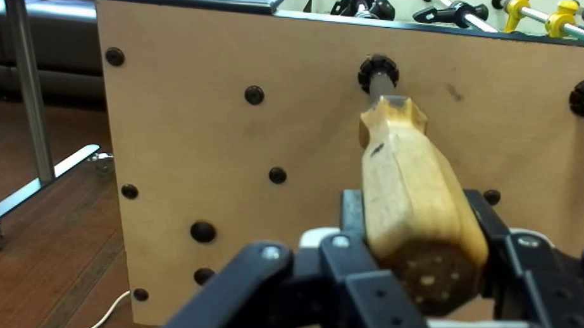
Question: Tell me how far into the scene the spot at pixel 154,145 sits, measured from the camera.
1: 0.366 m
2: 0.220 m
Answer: 1

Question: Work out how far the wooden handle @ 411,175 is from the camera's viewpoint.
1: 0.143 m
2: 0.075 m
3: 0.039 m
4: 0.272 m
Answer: 1

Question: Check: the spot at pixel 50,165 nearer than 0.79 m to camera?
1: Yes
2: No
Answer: 2

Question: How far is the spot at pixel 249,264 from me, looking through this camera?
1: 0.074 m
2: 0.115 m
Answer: 2

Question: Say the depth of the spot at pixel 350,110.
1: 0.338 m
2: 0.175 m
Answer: 1

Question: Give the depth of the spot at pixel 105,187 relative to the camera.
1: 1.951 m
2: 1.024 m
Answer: 1

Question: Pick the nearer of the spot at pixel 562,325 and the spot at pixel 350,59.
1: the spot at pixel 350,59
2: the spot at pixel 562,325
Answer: 2

